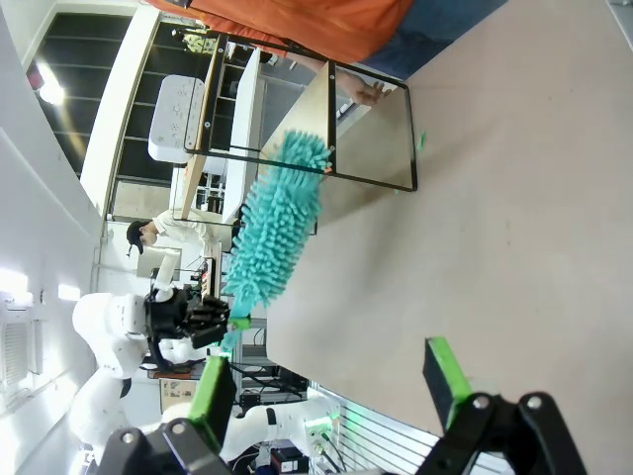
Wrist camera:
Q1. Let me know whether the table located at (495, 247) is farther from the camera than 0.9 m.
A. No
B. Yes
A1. A

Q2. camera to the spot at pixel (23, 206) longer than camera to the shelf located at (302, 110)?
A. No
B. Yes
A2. B

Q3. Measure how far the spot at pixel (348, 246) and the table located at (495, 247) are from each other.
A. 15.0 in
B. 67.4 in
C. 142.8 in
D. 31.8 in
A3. A

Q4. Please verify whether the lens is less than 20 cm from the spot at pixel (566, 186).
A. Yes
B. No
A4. B

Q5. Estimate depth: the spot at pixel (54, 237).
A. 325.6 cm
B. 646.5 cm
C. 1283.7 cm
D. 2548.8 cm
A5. A

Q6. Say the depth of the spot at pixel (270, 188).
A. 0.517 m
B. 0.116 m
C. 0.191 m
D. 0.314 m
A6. A

